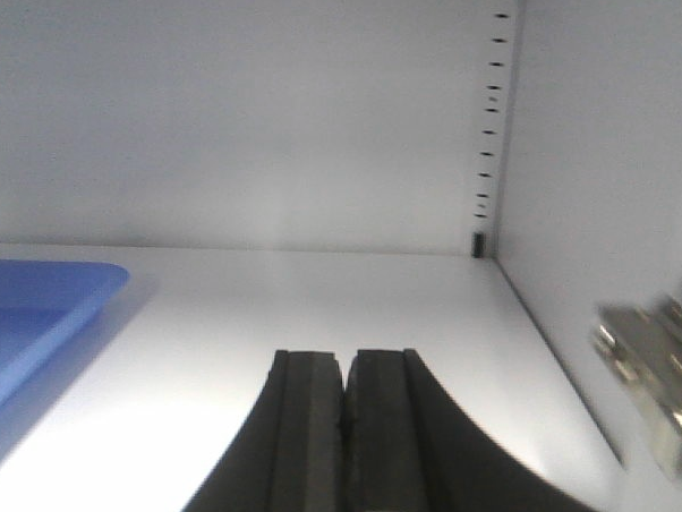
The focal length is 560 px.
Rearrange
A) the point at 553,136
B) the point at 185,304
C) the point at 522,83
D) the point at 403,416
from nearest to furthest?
the point at 403,416, the point at 553,136, the point at 185,304, the point at 522,83

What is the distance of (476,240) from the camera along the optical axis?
1.814 ft

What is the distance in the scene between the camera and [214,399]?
12.89 inches

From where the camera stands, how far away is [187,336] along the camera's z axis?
39.6cm

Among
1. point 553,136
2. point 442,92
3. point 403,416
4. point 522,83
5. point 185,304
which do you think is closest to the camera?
point 403,416

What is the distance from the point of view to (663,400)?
14.2 cm

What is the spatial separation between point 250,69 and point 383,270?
22.3 cm

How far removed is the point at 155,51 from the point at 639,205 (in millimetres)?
429

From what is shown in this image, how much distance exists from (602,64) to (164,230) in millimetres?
422

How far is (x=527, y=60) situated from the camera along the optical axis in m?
0.470

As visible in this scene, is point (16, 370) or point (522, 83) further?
point (522, 83)

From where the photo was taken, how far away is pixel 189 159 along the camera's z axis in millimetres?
547

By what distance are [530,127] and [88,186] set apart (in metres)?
0.418

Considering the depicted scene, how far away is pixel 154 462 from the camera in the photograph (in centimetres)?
27.8

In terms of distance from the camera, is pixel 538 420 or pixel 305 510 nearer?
pixel 305 510

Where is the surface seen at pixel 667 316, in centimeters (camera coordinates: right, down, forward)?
(10.0, 1.9, 17.3)

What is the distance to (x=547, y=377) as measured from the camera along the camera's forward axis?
0.351 m

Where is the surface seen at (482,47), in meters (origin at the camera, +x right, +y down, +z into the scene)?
(0.127, -0.189, 0.502)

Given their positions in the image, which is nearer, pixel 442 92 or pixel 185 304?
pixel 185 304

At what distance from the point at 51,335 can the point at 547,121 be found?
36.0 cm

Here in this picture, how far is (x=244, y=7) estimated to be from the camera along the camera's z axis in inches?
19.72

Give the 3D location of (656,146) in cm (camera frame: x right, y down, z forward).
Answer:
(14.7, -5.1, 26.2)

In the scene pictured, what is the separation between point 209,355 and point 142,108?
0.917 ft
